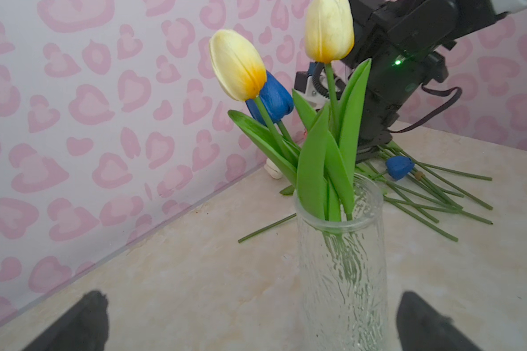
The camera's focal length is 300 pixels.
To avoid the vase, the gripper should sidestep left.
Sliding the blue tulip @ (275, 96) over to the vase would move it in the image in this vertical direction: down.
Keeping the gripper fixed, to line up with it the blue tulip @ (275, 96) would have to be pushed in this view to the left.
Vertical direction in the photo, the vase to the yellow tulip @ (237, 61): up.
